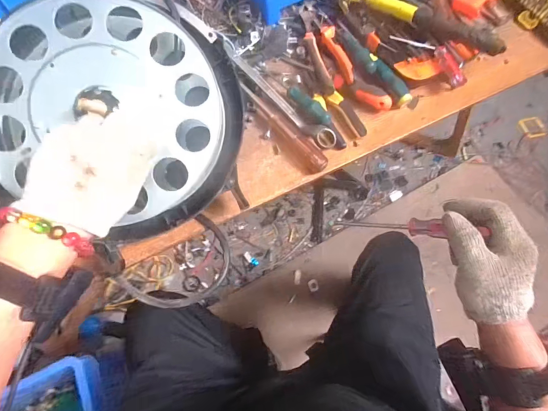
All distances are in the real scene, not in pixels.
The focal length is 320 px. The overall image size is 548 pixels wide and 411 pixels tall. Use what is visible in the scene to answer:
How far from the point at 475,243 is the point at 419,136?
1146mm

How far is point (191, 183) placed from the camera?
0.396 meters

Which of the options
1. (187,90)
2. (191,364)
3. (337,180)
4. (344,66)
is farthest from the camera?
(337,180)

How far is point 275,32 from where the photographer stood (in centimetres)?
52.6

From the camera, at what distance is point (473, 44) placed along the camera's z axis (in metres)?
0.500

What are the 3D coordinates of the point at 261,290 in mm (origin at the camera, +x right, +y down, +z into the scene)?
(-37, 284, 1111)

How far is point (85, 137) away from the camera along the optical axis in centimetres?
33.5

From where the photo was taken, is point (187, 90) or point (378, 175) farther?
point (378, 175)

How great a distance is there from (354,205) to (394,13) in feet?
2.606

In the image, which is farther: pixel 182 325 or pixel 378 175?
pixel 378 175

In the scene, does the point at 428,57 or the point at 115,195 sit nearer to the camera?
the point at 115,195

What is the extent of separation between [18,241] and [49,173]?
6.5cm

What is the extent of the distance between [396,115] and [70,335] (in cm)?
113.4

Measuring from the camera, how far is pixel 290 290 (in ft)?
3.603

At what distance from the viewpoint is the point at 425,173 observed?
128.5 cm

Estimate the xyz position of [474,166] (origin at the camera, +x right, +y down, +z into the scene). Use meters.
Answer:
(0.850, -0.163, 1.272)

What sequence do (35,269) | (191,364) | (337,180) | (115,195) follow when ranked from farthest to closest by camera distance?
(337,180)
(191,364)
(115,195)
(35,269)

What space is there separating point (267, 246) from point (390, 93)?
0.794 m

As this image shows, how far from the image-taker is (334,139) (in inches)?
19.14

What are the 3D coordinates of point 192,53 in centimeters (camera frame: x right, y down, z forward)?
(-9.4, -17.9, 37.5)

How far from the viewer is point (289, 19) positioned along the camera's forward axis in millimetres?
571

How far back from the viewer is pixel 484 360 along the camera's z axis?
33.1 cm

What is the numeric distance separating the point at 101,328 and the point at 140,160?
3.076 feet
